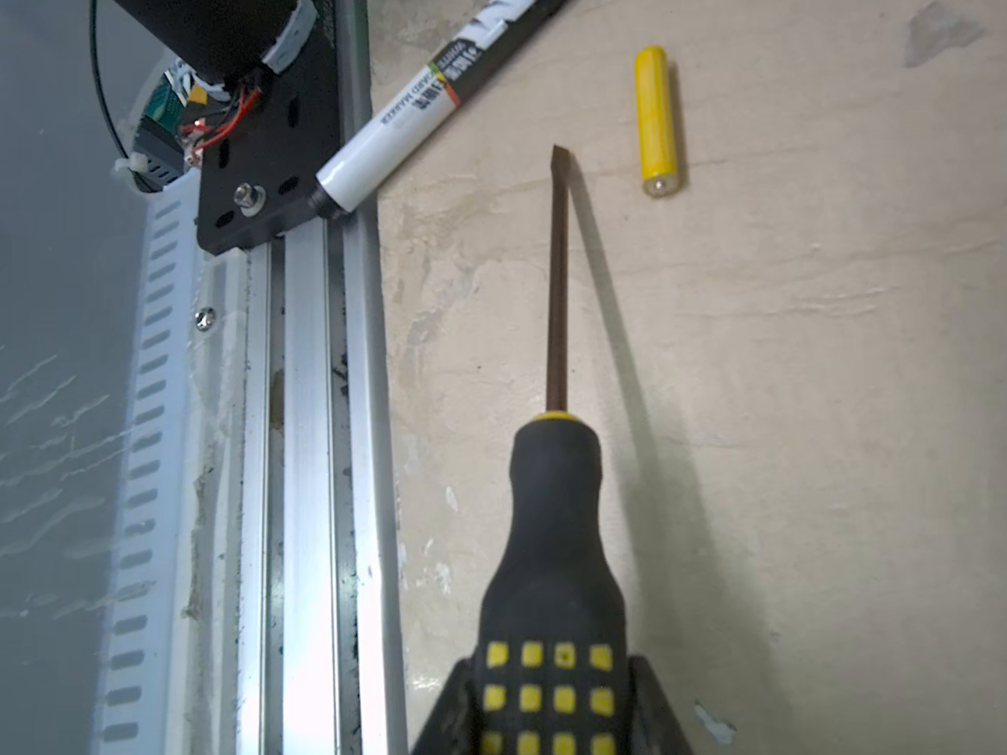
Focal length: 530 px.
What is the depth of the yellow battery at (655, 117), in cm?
16.2
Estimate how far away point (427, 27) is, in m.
0.22
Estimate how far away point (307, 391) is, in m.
0.19
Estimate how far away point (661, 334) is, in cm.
14.4
